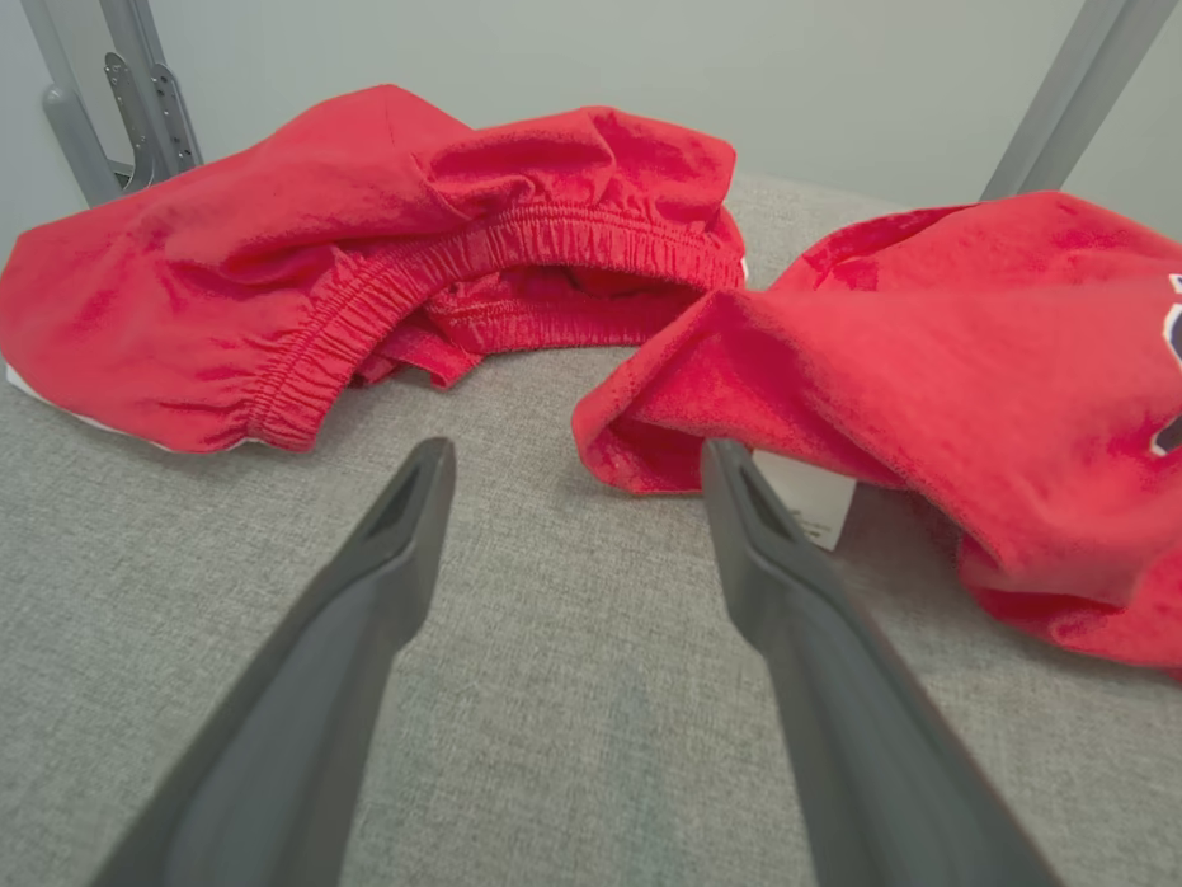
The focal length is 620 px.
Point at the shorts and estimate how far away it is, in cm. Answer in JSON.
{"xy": [357, 242], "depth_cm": 18.5}
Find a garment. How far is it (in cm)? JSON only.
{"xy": [954, 406], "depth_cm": 13.6}
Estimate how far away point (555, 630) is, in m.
0.153
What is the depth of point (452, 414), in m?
0.198
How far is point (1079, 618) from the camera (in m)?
0.147
